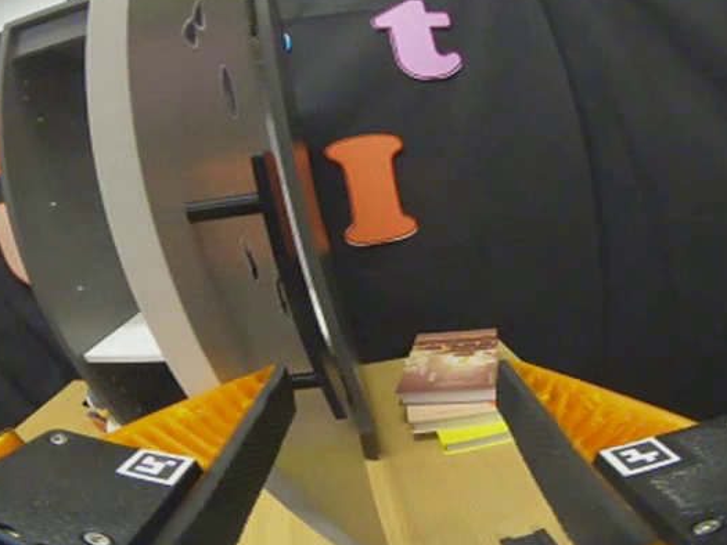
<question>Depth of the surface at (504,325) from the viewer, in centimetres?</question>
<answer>106.4 centimetres</answer>
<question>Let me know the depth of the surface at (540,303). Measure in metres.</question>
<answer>1.043 metres</answer>
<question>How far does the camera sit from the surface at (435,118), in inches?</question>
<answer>35.9 inches</answer>
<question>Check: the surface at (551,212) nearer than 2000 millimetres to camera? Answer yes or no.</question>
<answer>yes</answer>
